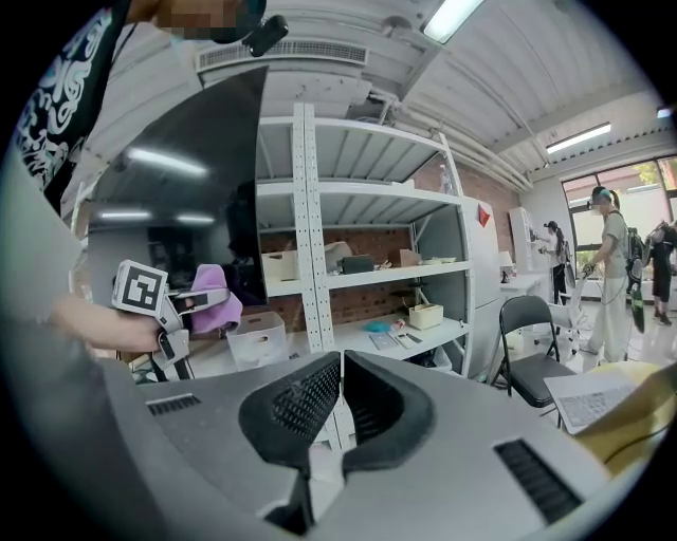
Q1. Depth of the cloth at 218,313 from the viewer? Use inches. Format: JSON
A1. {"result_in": 10.2}

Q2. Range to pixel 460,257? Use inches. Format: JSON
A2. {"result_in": 40.7}

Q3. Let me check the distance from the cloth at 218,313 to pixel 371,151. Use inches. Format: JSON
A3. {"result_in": 50.0}

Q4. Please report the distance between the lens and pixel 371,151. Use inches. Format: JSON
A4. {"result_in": 38.3}

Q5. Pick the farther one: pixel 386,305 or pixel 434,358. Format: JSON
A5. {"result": "pixel 386,305"}

